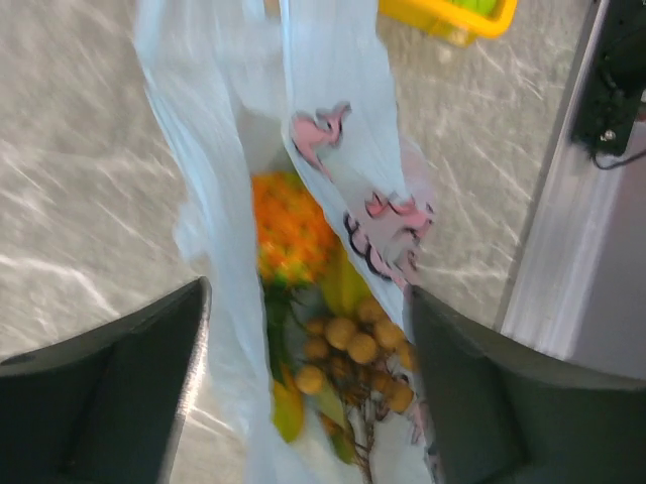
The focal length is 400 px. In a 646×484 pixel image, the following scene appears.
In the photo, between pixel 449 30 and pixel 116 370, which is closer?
pixel 116 370

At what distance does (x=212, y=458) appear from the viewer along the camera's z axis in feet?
1.34

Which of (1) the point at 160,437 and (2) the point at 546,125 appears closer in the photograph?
(1) the point at 160,437

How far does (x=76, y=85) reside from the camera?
0.39m

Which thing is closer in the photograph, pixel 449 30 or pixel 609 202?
pixel 449 30

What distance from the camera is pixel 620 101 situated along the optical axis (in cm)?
45.4

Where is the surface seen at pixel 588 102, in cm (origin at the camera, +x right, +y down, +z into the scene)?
(31.0, -16.5, 45.3)

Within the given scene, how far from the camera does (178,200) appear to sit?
402mm

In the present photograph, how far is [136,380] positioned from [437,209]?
1.280ft

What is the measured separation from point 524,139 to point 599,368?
28.7cm

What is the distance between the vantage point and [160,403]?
11.3 centimetres

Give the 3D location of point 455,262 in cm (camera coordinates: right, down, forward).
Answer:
(15.0, 2.0, 44.3)

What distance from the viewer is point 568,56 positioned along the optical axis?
46.0 cm

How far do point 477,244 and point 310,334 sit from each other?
0.22 meters

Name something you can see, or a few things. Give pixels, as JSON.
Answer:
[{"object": "bag", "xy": [333, 131]}]

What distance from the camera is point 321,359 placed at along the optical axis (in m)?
0.36

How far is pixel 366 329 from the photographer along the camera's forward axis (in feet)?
1.21

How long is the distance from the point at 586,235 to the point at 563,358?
14.8 centimetres
